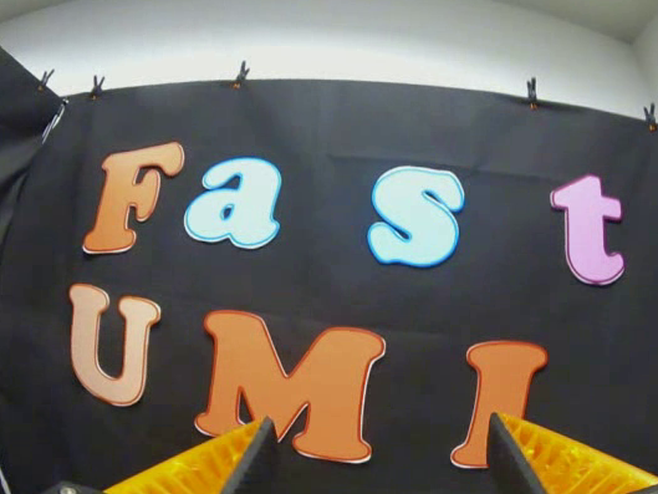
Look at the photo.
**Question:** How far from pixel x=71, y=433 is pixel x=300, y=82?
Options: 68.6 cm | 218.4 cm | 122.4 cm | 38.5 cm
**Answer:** 122.4 cm

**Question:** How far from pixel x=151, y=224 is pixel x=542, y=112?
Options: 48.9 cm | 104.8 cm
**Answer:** 104.8 cm

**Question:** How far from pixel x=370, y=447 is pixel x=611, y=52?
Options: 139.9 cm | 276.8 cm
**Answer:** 276.8 cm

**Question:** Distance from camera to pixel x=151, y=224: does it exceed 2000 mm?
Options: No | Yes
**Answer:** No

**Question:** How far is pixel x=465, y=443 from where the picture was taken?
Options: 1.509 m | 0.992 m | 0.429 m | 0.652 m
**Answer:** 0.652 m

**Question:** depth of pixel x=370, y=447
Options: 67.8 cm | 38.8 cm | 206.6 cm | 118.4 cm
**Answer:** 67.8 cm

